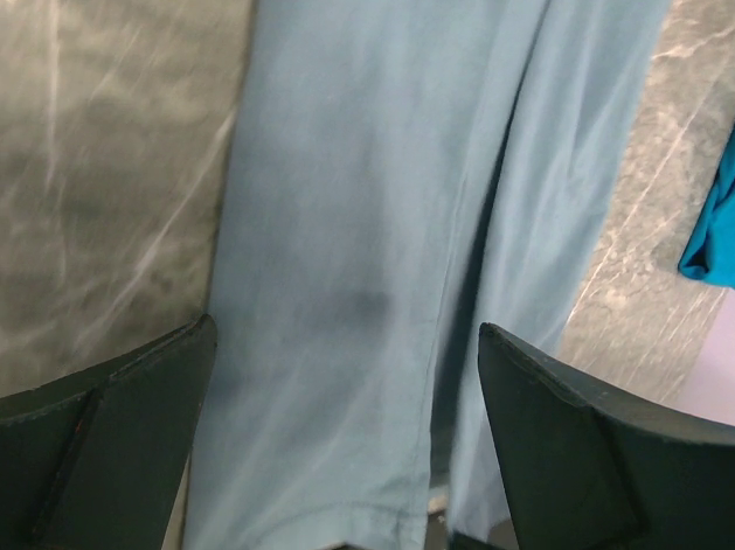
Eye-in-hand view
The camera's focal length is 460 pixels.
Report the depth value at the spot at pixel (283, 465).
Roughly 20.7 centimetres

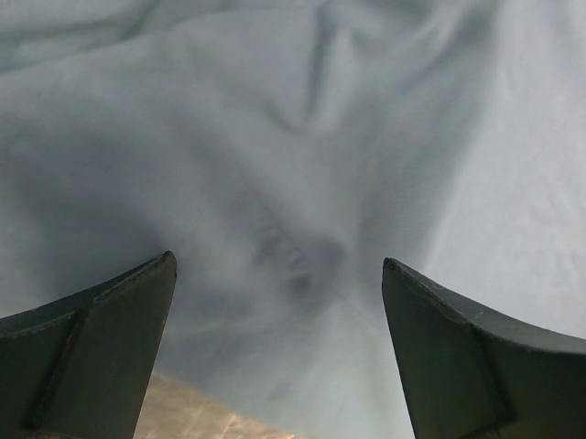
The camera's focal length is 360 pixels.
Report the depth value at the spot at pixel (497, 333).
Roughly 7.2 centimetres

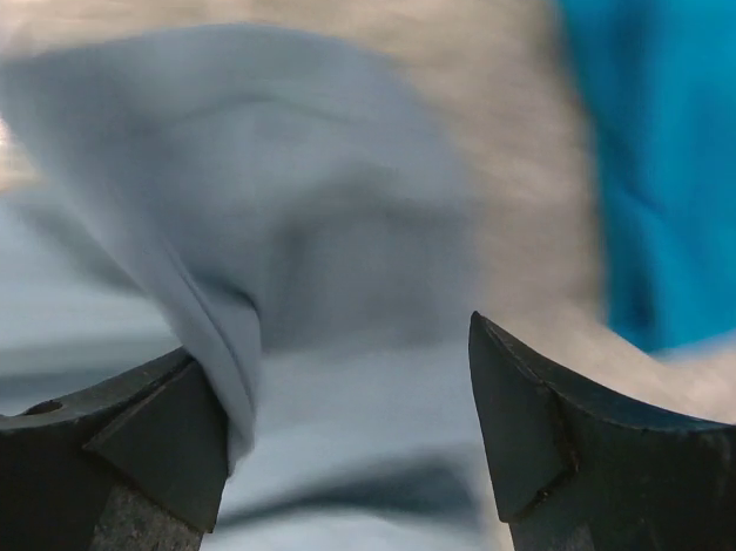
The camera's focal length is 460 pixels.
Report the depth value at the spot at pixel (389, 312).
Roughly 16.8 centimetres

